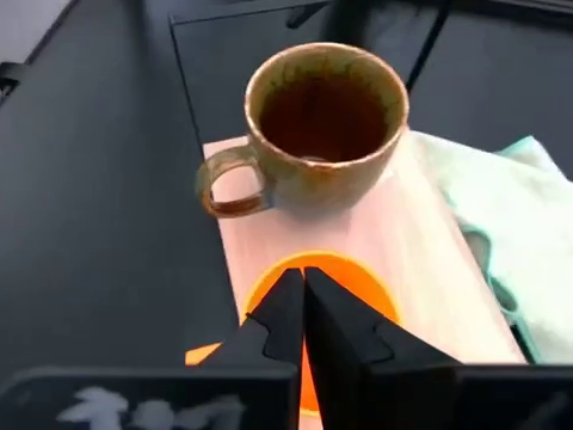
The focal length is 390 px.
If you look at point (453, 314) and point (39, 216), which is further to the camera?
point (39, 216)

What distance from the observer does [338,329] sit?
7.0 centimetres

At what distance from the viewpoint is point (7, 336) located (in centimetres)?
31.6

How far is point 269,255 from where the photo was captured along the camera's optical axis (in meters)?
0.32

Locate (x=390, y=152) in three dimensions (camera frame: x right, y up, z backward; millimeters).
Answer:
(63, 38, -239)

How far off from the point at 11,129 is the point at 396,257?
1.402 feet

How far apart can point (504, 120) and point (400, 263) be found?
25.1 centimetres

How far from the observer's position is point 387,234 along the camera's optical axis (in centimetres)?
33.1

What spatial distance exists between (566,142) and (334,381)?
487 mm

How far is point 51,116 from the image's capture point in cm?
42.1

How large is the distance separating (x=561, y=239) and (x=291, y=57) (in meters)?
0.29

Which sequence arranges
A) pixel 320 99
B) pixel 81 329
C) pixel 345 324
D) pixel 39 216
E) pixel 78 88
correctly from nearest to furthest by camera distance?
pixel 345 324 → pixel 320 99 → pixel 81 329 → pixel 39 216 → pixel 78 88

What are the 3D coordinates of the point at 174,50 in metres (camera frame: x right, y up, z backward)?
(-0.141, 0.206, -0.477)

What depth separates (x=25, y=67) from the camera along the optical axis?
1.468 ft

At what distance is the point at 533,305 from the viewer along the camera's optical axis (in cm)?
33.9

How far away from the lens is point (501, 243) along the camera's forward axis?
1.186 feet

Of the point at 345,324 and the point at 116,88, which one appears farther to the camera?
the point at 116,88
